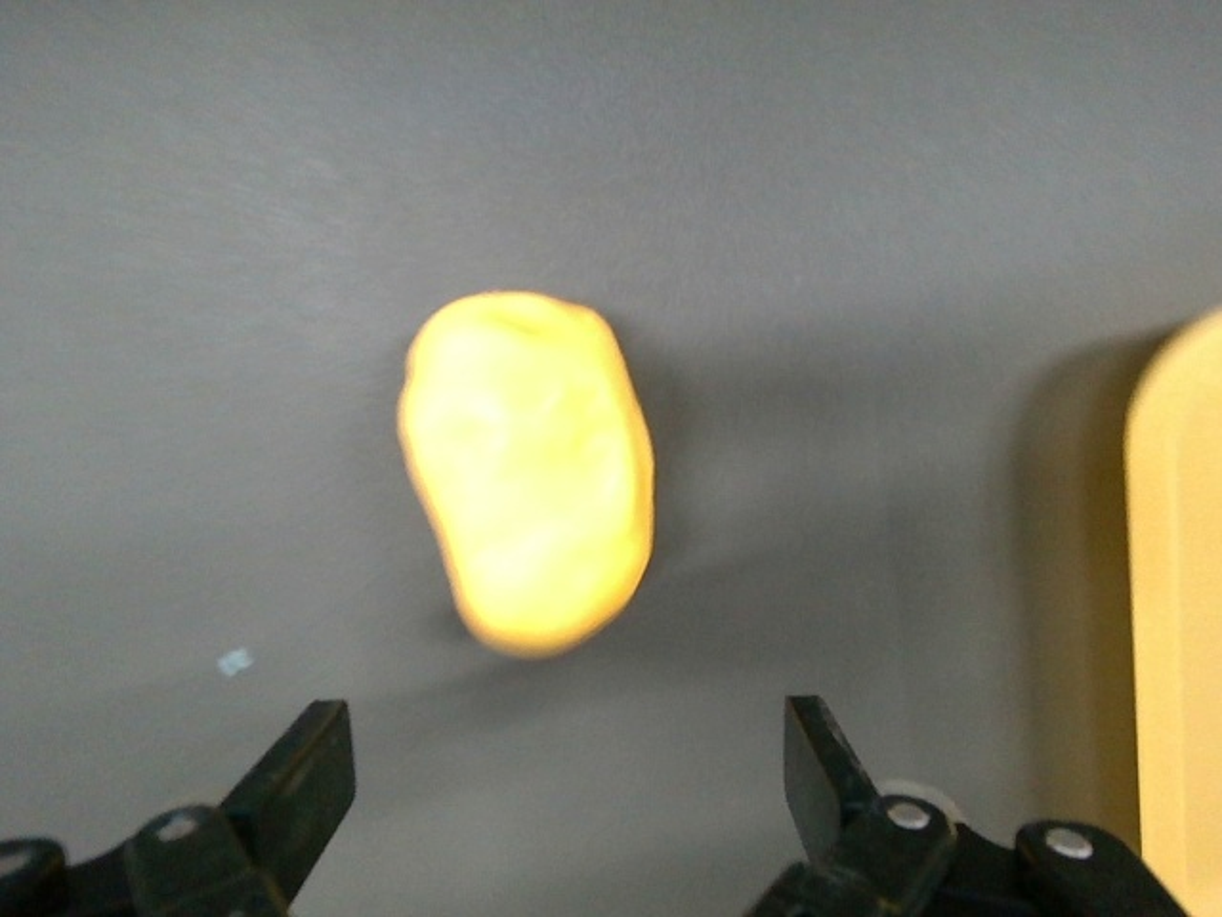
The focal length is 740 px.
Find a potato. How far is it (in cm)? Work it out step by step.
Location: (531, 474)
Endpoints: (476, 295), (589, 634)
Size in the image = √((589 − 476)² + (634 − 295)²) = 357 px
True size ≈ 9.2 cm
Depth = focal length × true size / size in the image = 740 × 9.2 / 357 = 19.1 cm
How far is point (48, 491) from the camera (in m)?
0.211
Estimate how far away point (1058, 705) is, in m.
0.246
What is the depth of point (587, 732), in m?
0.236
